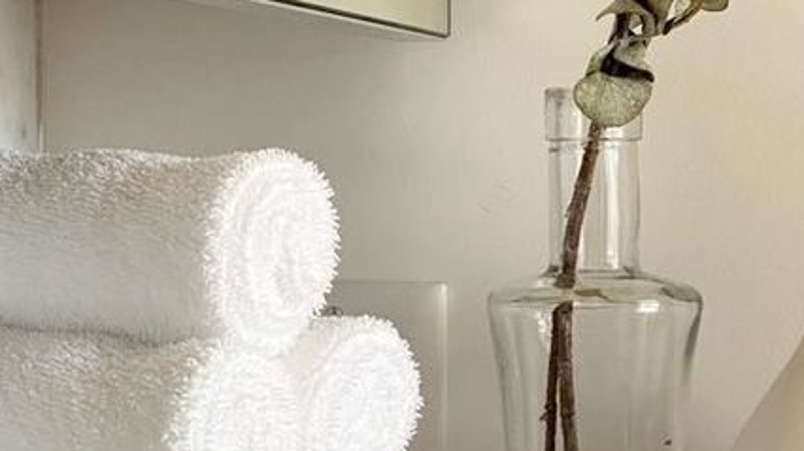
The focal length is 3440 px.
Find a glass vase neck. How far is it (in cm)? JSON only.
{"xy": [603, 195], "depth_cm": 112.6}
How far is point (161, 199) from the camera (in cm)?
97.1
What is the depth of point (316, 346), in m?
0.990
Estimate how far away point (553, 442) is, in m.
1.110
